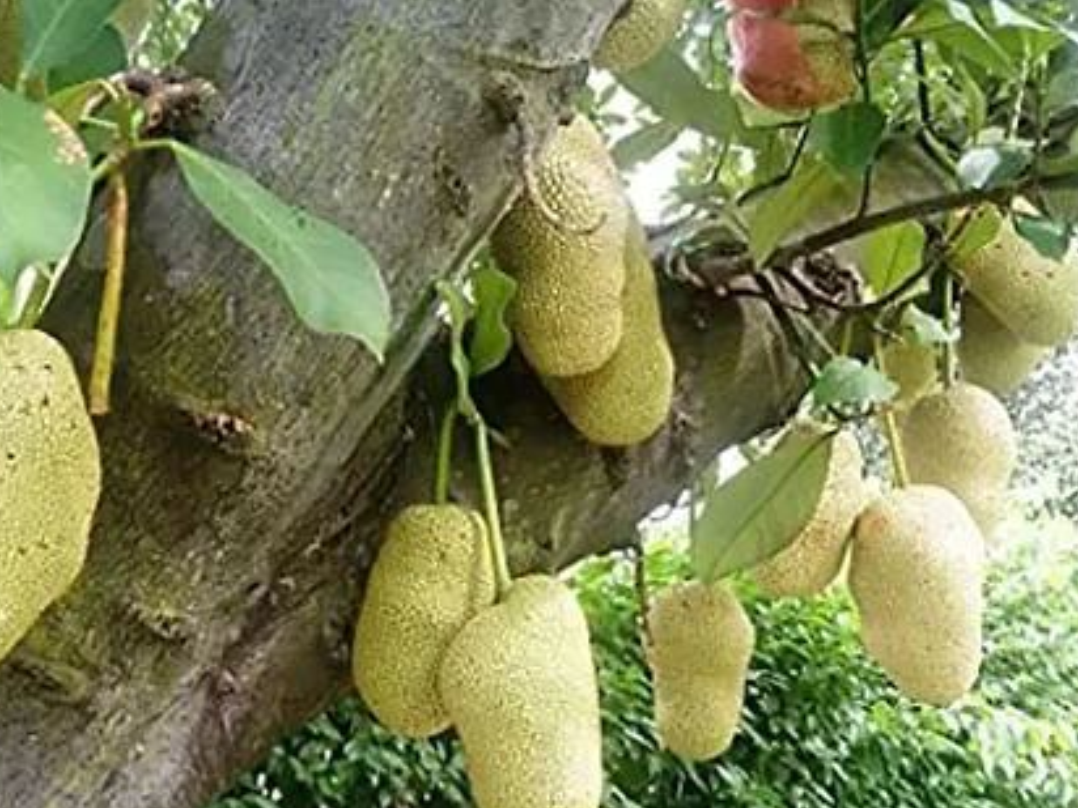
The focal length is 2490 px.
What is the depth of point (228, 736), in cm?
182.4
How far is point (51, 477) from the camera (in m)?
1.56
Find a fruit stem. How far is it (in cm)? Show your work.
Position in the image: (111, 296)
Edge pixels: (98, 414), (124, 168)
Span in the image = sqrt((124 - 98)^2 + (414 - 168)^2) = 247 px
Real span: about 16.1 cm
Depth = focal length * real span / span in the image = 2490 * 16.1 / 247 = 162.3 cm
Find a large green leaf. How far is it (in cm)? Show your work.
Position in the image: (296, 252)
Edge pixels: (173, 145), (388, 333)
Span in the image = sqrt((388 - 173)^2 + (333 - 145)^2) = 286 px
Real span: about 16.6 cm
Depth = focal length * real span / span in the image = 2490 * 16.6 / 286 = 144.5 cm
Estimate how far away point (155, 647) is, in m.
1.69
